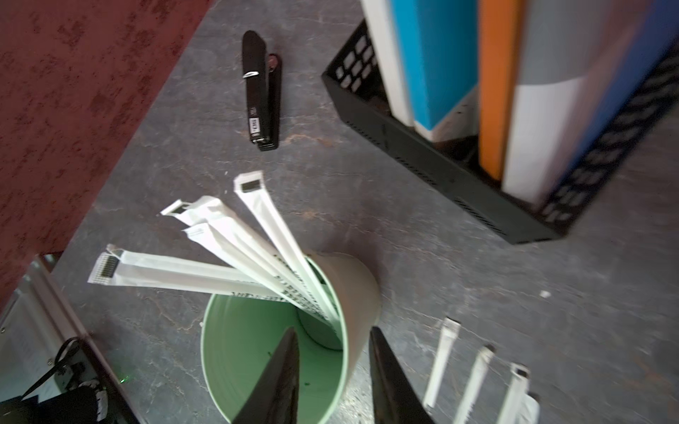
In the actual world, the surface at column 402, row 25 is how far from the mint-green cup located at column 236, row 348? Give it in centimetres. 23.4 centimetres
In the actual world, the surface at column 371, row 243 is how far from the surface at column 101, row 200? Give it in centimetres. 50.9 centimetres
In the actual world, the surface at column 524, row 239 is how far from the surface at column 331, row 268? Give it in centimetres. 18.4 centimetres
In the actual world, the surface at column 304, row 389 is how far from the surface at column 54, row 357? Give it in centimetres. 47.7 centimetres
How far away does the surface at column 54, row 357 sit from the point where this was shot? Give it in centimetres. 38.1 centimetres
